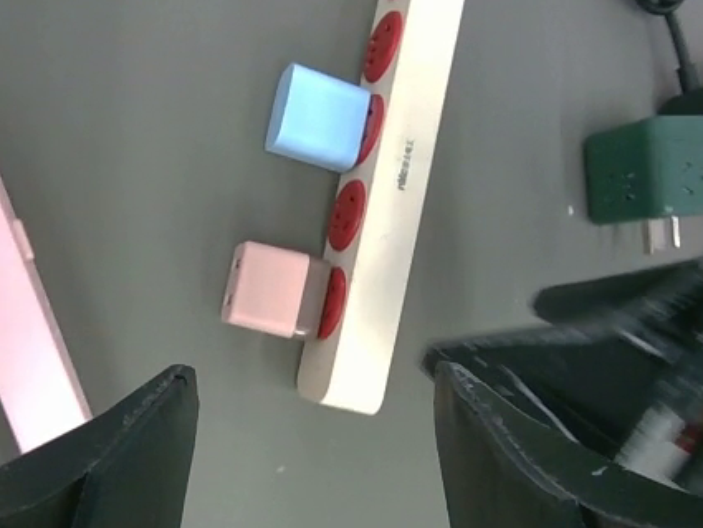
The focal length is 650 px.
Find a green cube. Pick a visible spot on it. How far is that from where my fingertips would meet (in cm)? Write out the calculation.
Where the fingertips would meet: pixel (313, 380), depth ≈ 14.9 cm
Green cube: pixel (655, 168), depth ≈ 36.2 cm
Forward = object depth - fingertip depth = 36.2 - 14.9 = 21.3 cm
Right of the fingertips ≈ 19.5 cm
Down from the fingertips ≈ -9.2 cm
Total distance = √(forward² + right² + down²) = √(21.3² + 19.5² + (-9.2)²) = 30.3 cm
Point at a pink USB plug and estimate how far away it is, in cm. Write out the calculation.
Location: (277, 287)
Edge pixels: (229, 280), (323, 301)
Size in pixels = √((323 - 229)² + (301 - 280)²) = 96 px
Actual size ≈ 4.6 cm
Depth = focal length · actual size / size in pixels = 650 · 4.6 / 96 = 31.1 cm
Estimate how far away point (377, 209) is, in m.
0.30
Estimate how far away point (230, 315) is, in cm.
30.3
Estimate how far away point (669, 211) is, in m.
0.36
